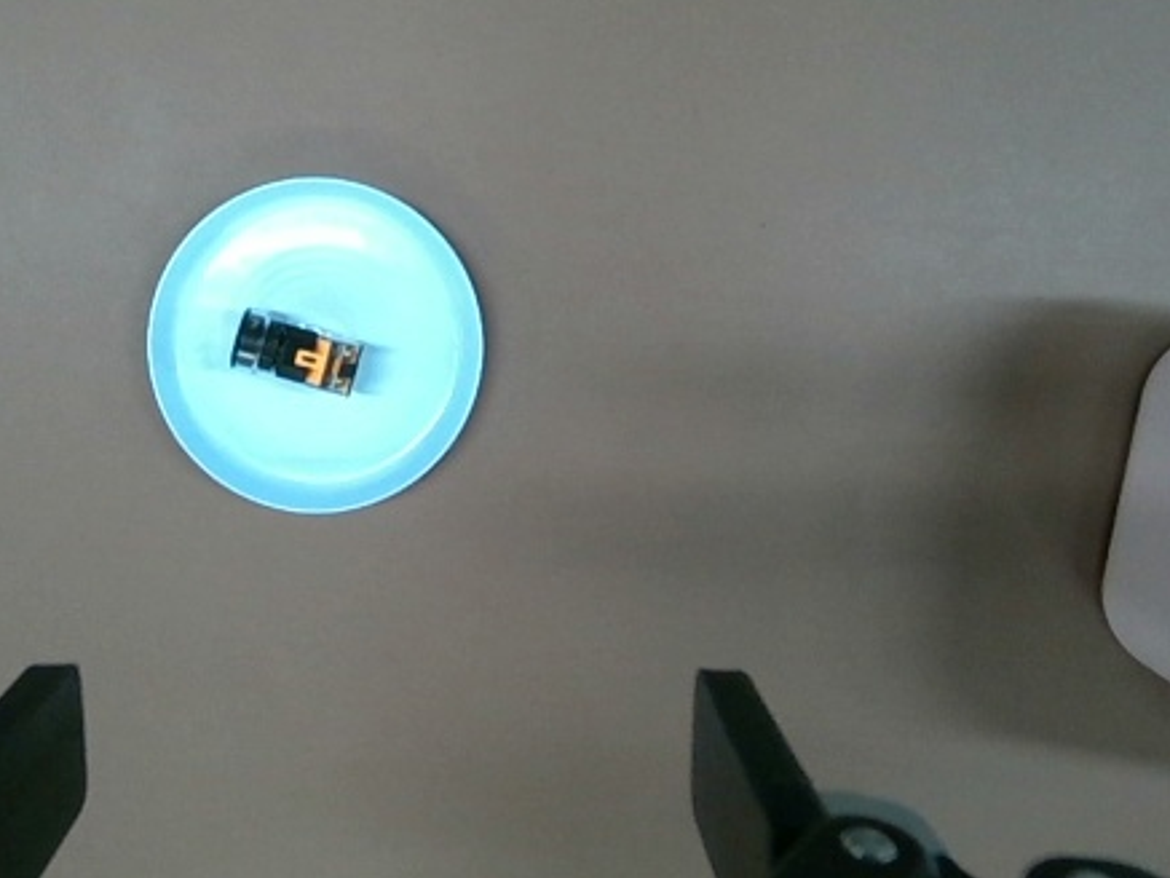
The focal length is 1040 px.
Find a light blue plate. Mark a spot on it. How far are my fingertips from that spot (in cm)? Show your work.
Where the fingertips would meet: at (387, 727), depth ≈ 16.4 cm
Light blue plate: at (333, 255), depth ≈ 58.3 cm
Forward = object depth − fingertip depth = 58.3 − 16.4 = 41.9 cm
Right of the fingertips ≈ -5.7 cm
Down from the fingertips ≈ -10.7 cm
Distance = √(forward² + right² + down²) = √(41.9² + (-5.7)² + (-10.7)²) = 43.6 cm
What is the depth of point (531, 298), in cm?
58.9
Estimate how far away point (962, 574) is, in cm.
59.0
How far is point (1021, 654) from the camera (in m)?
0.591
